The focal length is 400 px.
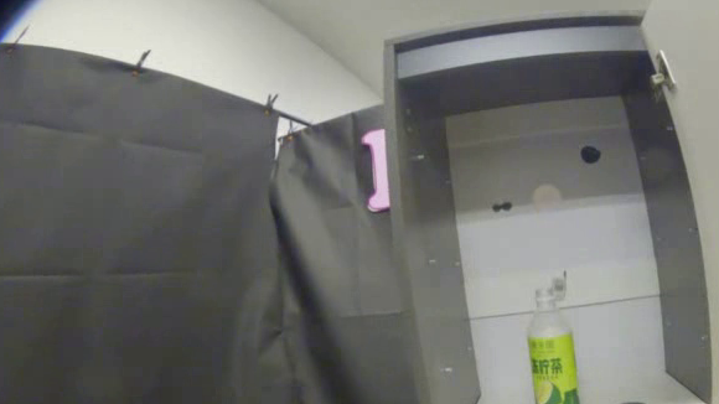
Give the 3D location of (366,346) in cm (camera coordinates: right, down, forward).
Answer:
(0.4, 53.7, 125.0)

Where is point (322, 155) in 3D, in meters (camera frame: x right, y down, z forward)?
(-0.161, -0.223, 1.678)

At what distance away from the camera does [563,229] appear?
0.766m

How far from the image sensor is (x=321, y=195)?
1.584 metres

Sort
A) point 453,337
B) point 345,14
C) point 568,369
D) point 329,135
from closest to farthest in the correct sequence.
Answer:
point 568,369 → point 453,337 → point 329,135 → point 345,14

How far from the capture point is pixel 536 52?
0.508 m

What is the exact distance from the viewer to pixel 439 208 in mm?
700

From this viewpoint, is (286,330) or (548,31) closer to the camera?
(548,31)

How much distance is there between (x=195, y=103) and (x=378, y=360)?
127.7 cm

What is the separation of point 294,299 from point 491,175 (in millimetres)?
898

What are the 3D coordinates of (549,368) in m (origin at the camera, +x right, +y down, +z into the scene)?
(0.260, 0.266, 0.463)

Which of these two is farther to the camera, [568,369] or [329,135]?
[329,135]

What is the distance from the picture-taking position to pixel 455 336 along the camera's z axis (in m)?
0.619

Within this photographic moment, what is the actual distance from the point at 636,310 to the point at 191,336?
120.4cm

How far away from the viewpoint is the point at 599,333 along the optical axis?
0.676 meters

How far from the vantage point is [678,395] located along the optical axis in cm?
40.2

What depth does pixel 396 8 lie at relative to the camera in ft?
9.055

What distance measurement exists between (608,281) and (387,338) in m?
0.763

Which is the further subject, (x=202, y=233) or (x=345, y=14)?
(x=345, y=14)

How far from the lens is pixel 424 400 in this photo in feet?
1.474

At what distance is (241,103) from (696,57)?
64.92 inches

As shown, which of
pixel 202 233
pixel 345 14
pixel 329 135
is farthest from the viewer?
pixel 345 14

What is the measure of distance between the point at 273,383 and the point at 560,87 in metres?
1.272
